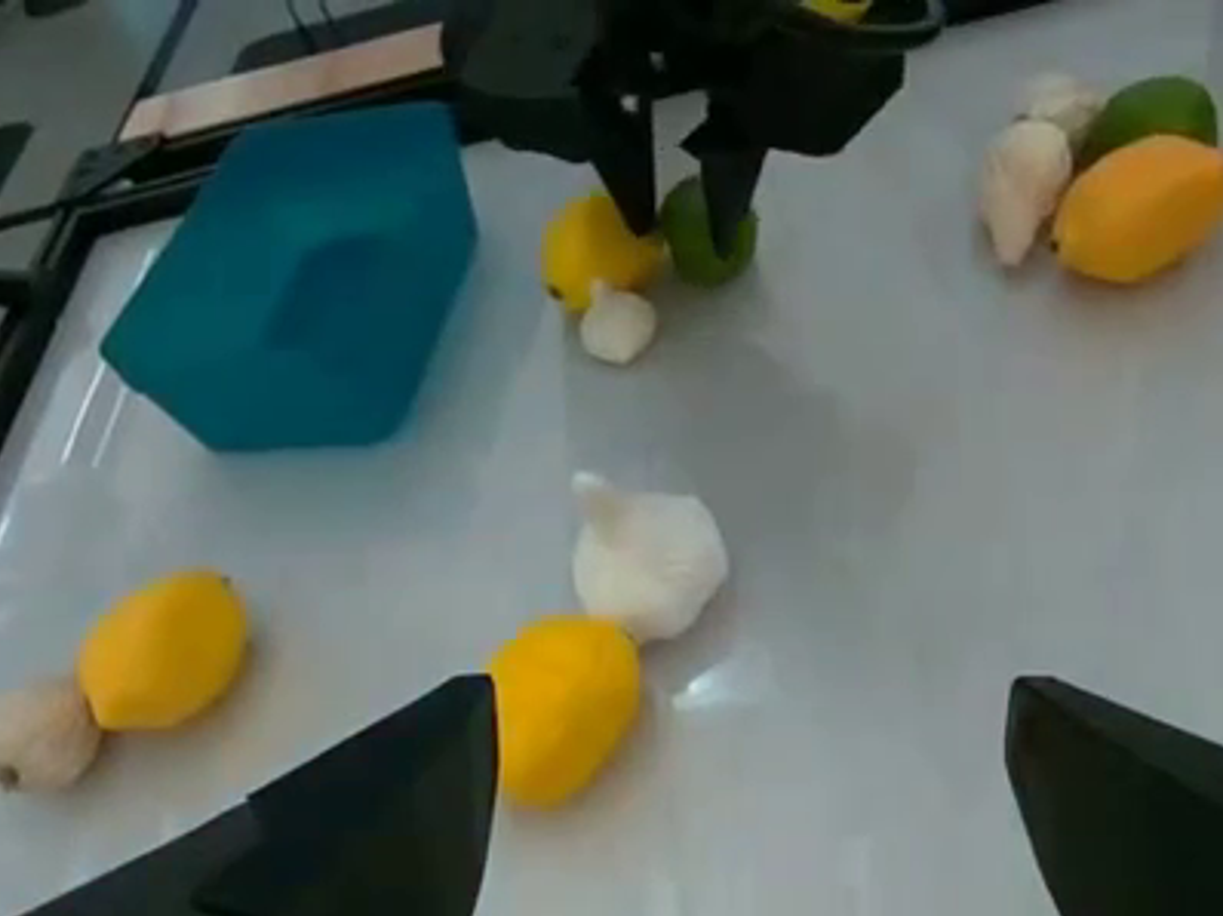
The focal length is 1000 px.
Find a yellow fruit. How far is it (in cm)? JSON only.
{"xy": [161, 656], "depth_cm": 35.7}
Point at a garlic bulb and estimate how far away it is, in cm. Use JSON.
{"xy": [652, 567], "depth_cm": 34.3}
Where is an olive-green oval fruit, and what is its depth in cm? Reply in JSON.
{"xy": [1166, 106], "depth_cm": 41.8}
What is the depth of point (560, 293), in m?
0.464
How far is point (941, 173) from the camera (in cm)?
48.9
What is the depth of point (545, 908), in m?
0.315
